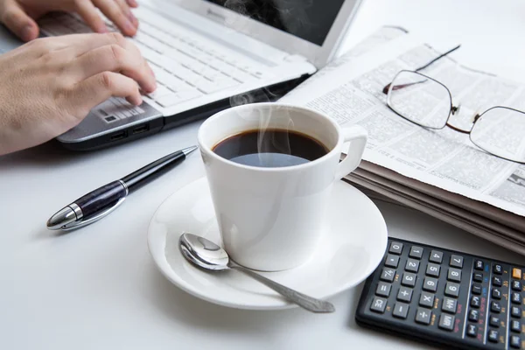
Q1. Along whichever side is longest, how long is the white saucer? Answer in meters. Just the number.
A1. 0.142

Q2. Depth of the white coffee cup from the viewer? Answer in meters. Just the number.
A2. 0.446

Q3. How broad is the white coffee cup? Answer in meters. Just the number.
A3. 0.099

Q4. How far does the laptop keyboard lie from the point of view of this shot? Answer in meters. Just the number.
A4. 0.725

